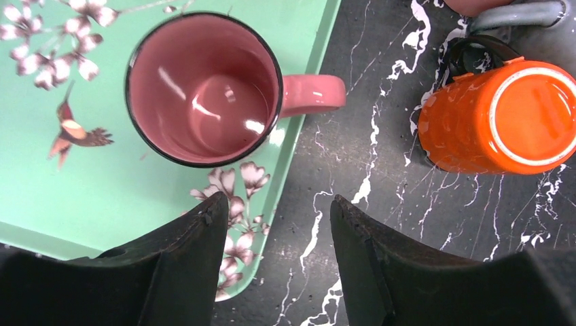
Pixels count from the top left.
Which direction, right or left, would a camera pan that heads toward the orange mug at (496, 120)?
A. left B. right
B
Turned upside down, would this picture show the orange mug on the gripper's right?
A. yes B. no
B
